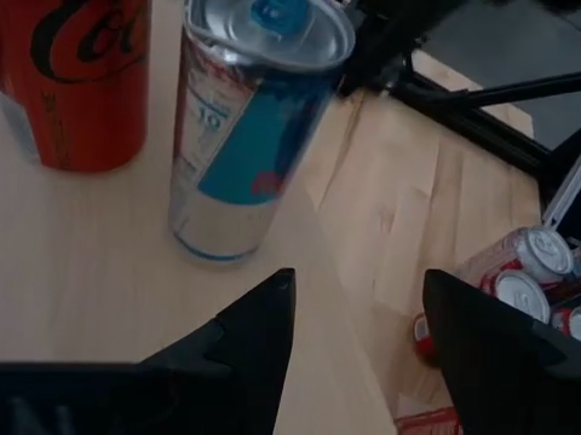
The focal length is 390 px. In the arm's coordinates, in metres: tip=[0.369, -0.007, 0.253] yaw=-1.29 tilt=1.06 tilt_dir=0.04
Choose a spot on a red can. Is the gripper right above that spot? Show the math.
Red can: pixel (64, 79)
Spot straight below the gripper: (260, 388)
Error right in the image ≈ -0.110 m
Error up in the image ≈ 0.085 m
Image right, in the arm's axes = (cos(yaw), sin(yaw)) = (cos(-1.29), sin(-1.29)) = (0.277, -0.961)
Image up, in the arm's axes = (-sin(yaw), cos(yaw)) = (0.961, 0.277)
Move = error right × image right + error up × image up = -0.110 × (0.277, -0.961) + 0.085 × (0.961, 0.277) = (0.051, 0.129) m
Target = tip + move = (0.369, -0.007) + (0.051, 0.129) = (0.420, 0.122) m
Distance to move = √(0.051² + 0.129²) = 0.139 m
Lined up (within 0.02 m)? 0.139 ≥ 0.02, so no
